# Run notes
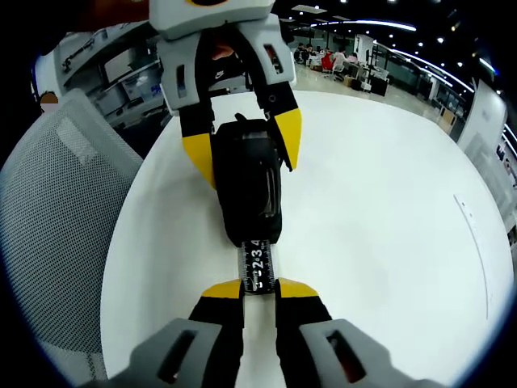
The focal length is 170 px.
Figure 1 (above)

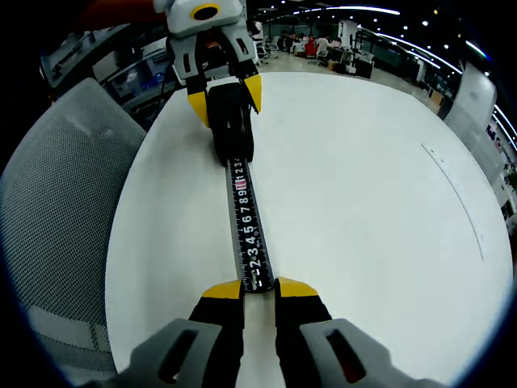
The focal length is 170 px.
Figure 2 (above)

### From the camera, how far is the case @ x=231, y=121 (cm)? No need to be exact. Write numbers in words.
Sixteen centimetres

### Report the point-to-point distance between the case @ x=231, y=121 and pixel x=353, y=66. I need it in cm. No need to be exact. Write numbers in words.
Four hundred seventy-five centimetres

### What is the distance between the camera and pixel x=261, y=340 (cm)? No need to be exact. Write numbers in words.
Ten centimetres

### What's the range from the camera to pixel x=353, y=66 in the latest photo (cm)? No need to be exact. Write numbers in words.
Two hundred eighty-one centimetres

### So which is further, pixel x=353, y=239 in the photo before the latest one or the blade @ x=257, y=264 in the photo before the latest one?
Pixel x=353, y=239 in the photo before the latest one

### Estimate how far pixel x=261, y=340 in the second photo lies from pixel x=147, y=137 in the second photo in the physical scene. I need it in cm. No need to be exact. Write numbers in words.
Thirty-seven centimetres

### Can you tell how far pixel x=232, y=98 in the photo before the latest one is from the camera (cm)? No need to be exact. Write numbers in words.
Forty centimetres

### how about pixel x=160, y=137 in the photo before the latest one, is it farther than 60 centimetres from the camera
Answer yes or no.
No

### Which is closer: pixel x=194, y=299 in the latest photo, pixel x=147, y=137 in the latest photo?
Pixel x=194, y=299 in the latest photo

